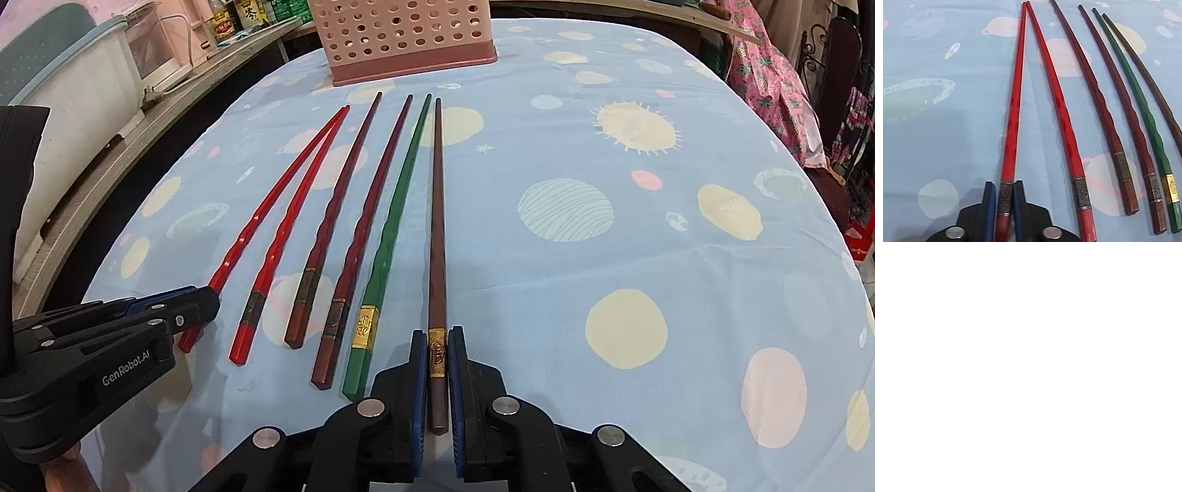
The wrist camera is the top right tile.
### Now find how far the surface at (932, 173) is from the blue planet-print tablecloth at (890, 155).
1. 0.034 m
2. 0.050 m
1. 0.034 m

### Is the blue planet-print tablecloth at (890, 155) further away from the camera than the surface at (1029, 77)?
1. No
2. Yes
1. No

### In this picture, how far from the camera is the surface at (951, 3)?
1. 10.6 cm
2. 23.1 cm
2. 23.1 cm

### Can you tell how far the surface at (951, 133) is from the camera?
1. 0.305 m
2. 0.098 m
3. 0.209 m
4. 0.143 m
4. 0.143 m

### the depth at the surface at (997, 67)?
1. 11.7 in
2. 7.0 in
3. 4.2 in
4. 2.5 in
2. 7.0 in

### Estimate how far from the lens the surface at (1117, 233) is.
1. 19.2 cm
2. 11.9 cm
2. 11.9 cm

